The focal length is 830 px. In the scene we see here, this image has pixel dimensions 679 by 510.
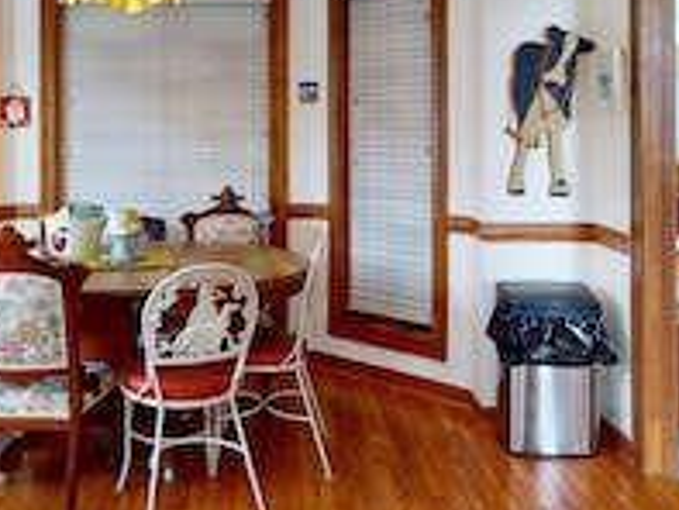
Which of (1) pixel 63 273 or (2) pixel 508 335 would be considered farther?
(2) pixel 508 335

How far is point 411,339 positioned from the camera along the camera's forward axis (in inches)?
179

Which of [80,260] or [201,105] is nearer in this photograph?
[80,260]

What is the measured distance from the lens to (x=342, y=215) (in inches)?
188

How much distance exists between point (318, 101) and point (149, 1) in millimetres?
1712

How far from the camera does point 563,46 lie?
3.75m

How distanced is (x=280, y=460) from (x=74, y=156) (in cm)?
224

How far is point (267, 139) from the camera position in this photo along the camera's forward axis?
15.8 feet

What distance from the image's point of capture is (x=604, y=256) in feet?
12.8

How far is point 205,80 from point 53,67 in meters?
0.89

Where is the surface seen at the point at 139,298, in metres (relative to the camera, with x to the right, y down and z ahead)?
(-0.74, 0.14, 3.03)

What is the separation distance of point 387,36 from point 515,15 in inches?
32.5

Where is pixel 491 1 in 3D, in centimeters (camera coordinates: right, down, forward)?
(70, -121, 384)

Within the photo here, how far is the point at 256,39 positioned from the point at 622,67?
2084 millimetres

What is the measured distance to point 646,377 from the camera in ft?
11.7

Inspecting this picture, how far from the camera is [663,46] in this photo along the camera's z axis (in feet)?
11.1

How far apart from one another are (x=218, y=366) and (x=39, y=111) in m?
2.40

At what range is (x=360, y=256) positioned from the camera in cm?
476

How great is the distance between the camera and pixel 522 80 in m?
3.85

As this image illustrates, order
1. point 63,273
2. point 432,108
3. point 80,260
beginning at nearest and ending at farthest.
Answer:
1. point 63,273
2. point 80,260
3. point 432,108

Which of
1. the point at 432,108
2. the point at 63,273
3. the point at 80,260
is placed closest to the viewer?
the point at 63,273

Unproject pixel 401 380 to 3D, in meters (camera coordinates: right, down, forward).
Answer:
(0.30, 0.62, 4.61)
